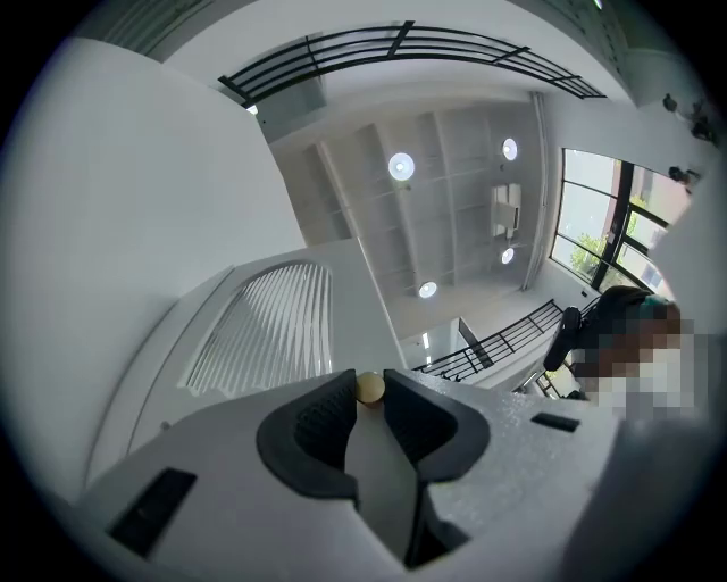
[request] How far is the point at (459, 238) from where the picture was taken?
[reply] 4.76m
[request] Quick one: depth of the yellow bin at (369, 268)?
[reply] I'd need a view that shows the yellow bin, and this one doesn't.
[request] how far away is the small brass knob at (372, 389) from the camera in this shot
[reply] 0.10m
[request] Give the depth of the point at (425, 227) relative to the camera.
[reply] 4.52m
